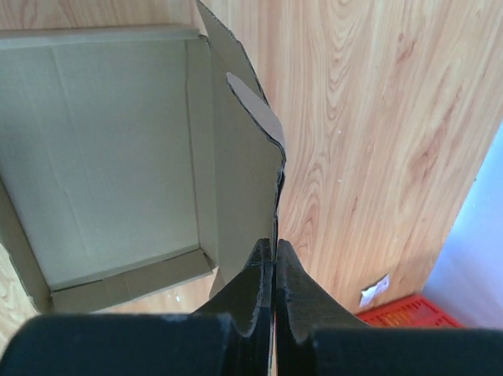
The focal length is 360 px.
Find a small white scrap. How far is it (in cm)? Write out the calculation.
Location: (377, 288)
Endpoints: (360, 301), (388, 278)
Size in the image = √((388 - 360)² + (301 - 278)²) = 36 px
Physical size ≈ 6.5 cm
Depth = focal length · physical size / size in the image = 360 · 6.5 / 36 = 65.0 cm
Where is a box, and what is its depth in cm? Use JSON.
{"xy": [114, 125], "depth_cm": 24.9}
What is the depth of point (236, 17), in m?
0.251
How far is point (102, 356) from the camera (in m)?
0.031
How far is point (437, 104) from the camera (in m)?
0.422
